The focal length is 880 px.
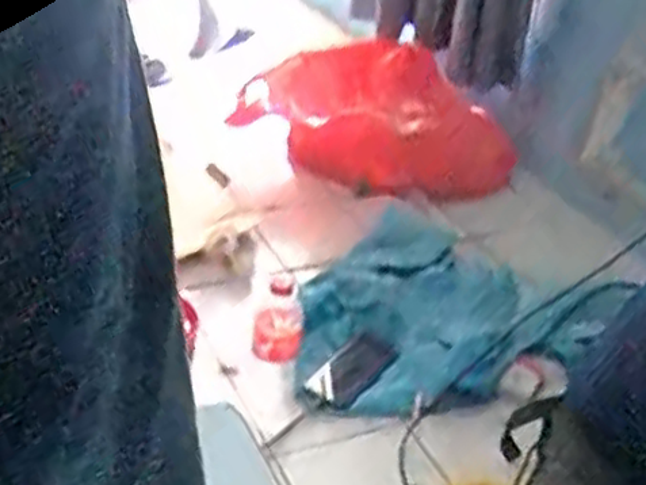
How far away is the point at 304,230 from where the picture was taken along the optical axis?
1.78 m

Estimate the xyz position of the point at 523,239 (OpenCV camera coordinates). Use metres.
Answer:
(0.382, -0.006, 1.673)

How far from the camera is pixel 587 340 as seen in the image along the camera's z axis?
135.3cm

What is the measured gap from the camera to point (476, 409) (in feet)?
4.30

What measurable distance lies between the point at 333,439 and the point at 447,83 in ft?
3.24

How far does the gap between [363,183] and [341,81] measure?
317 mm

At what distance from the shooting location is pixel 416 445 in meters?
1.21

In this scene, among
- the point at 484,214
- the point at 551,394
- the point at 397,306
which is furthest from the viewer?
the point at 484,214

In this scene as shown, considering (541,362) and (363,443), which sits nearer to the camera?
(363,443)

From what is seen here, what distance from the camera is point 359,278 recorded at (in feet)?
4.83

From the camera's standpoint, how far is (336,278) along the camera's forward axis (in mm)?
1498

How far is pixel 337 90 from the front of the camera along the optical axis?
1951mm

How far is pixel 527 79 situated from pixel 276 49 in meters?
0.56

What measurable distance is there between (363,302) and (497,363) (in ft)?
0.78

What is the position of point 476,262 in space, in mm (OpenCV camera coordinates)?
(271, 35, 1554)

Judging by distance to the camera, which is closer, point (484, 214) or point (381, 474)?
point (381, 474)

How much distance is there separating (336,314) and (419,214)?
33.8cm

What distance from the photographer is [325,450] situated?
1228 millimetres

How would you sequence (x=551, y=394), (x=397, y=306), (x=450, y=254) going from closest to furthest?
(x=551, y=394), (x=397, y=306), (x=450, y=254)

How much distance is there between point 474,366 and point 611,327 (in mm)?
218

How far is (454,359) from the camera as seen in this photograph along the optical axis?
140.2cm

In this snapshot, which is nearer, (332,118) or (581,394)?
(581,394)

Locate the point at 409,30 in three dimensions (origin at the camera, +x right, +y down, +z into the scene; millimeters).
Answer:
(203, -497, 2060)
